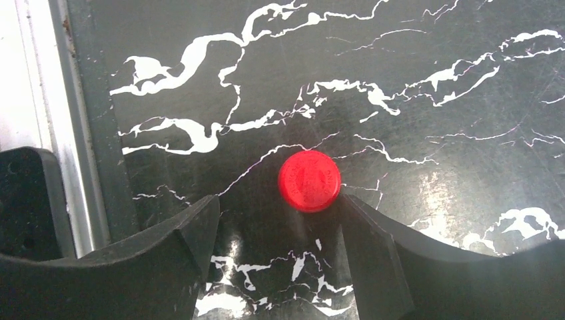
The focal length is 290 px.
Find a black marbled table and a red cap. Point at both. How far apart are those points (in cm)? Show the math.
Black marbled table: pixel (434, 80), depth ≈ 16.1 cm
Red cap: pixel (310, 181), depth ≈ 14.1 cm
Gap across the image ≈ 9.0 cm
Depth gap = 16.1 - 14.1 = 2.0 cm
Total distance = √(gap across the image² + depth gap²) = √(9.0² + 2.0²) = 9.2 cm
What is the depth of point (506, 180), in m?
0.157
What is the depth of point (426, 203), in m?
0.156
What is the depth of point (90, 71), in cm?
15.9
